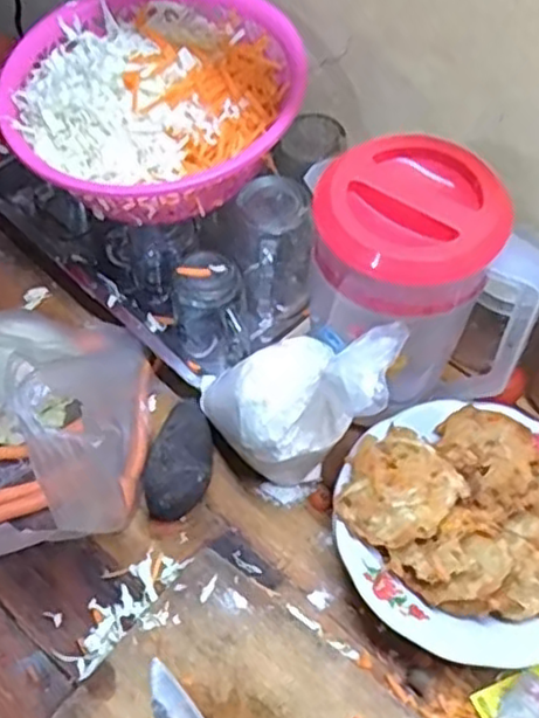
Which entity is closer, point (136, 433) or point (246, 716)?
point (246, 716)

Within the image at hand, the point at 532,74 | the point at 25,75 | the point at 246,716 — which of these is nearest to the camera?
the point at 246,716

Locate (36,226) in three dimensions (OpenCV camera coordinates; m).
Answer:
(-0.253, -0.144, 0.831)

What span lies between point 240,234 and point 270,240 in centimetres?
4.7

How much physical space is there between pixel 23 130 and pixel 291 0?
27.3 cm

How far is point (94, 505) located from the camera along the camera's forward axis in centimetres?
57.7

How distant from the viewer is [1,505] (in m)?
0.622

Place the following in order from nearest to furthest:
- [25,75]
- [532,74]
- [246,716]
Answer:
[246,716], [532,74], [25,75]

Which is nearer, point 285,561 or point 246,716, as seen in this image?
point 246,716

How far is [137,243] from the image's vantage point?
0.726m

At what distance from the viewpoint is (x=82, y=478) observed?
56.8 cm

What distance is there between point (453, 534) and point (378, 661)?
0.114 meters

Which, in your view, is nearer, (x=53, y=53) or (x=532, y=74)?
(x=532, y=74)

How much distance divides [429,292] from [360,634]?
0.876ft

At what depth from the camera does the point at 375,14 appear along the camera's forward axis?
67.9cm

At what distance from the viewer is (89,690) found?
1.783ft

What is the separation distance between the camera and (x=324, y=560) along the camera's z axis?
623 millimetres

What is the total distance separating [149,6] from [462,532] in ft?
1.832

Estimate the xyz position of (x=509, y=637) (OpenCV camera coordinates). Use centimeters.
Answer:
(17.1, 20.0, 55.3)

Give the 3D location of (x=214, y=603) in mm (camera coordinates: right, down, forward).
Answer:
(-42, 189, 580)

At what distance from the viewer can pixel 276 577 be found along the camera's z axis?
60.9 centimetres

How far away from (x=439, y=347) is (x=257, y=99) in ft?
0.887

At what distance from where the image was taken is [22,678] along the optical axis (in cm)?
55.0
